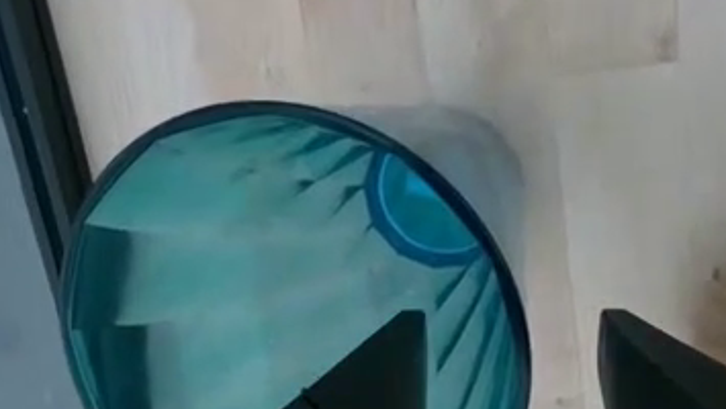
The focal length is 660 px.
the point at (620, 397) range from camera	9.0 centimetres
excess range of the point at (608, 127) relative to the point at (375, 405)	16.2 centimetres
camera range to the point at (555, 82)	23.7 centimetres
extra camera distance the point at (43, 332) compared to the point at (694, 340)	9.3 centimetres
